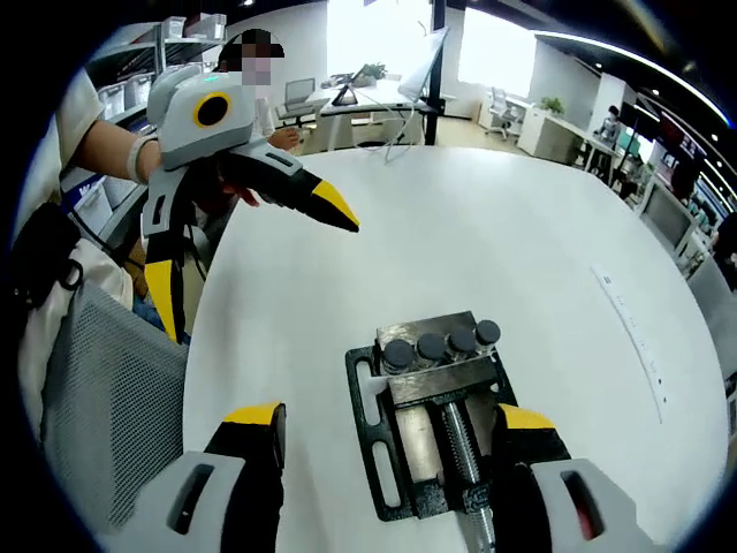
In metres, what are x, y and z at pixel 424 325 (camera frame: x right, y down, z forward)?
(0.034, 0.026, 0.185)

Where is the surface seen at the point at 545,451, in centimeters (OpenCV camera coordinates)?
(8.0, 7.7, 7.9)

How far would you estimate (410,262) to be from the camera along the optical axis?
0.286 metres

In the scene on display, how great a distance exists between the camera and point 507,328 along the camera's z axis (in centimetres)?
23.0

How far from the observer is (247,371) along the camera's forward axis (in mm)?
201

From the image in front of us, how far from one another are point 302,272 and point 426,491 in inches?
9.95

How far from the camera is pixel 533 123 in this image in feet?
8.014

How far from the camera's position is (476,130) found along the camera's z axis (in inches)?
131.95

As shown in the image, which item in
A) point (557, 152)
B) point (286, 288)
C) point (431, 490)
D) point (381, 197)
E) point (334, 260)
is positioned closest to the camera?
point (431, 490)

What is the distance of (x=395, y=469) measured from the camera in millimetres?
151

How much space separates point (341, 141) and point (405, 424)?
2803 mm

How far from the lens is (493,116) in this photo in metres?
3.099

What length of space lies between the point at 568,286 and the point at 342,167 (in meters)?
0.460

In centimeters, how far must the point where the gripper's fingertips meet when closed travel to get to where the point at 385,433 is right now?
6.5

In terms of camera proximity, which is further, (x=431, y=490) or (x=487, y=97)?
(x=487, y=97)

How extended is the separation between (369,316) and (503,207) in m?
0.314

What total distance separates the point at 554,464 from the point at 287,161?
26.1 cm

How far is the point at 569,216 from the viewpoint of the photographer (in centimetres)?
38.2

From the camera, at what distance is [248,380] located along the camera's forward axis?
195 millimetres

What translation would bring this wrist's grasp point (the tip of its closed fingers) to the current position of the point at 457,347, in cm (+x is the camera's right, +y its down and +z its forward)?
(4.6, -2.6, 2.6)

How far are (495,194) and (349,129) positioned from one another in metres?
2.385

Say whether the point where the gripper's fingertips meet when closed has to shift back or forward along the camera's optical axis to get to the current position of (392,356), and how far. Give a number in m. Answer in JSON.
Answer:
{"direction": "forward", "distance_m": 0.023}

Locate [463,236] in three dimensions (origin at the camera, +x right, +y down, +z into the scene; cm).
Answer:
(11.4, -7.7, 31.7)

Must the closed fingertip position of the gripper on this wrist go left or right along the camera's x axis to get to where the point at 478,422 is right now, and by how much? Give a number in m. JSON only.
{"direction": "right", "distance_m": 0.068}

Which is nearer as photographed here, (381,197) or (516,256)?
(516,256)

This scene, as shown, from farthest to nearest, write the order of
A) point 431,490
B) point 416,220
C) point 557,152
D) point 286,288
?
1. point 557,152
2. point 416,220
3. point 286,288
4. point 431,490

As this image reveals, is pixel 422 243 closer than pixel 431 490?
No
